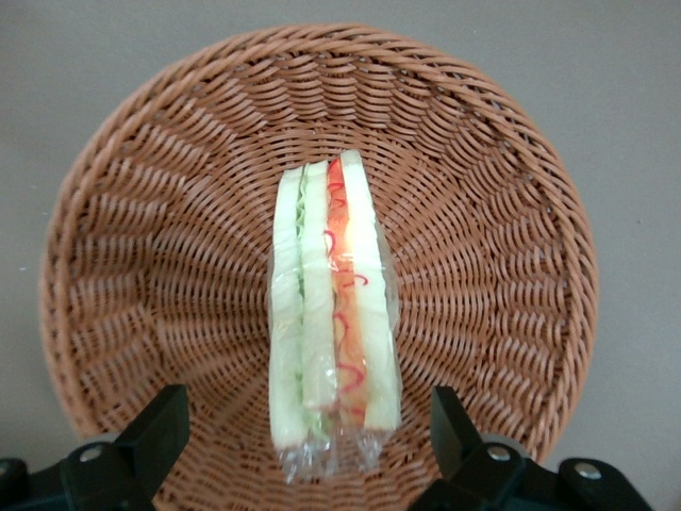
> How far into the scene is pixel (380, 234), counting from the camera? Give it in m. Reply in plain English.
Pixel (380, 234) sits 0.181 meters from the camera.
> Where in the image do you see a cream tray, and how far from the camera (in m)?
I don't see a cream tray.
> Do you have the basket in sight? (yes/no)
yes
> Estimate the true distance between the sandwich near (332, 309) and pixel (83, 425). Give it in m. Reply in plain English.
The actual distance between the sandwich near (332, 309) and pixel (83, 425) is close to 0.165 meters.
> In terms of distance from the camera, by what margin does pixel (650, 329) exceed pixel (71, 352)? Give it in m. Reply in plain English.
The range offset of pixel (650, 329) beyond pixel (71, 352) is 0.064 meters.
